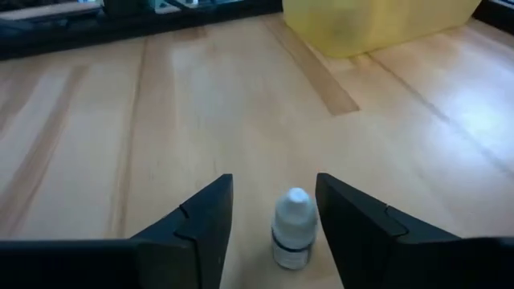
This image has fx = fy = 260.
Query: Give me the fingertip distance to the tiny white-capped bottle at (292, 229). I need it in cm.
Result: 2.0
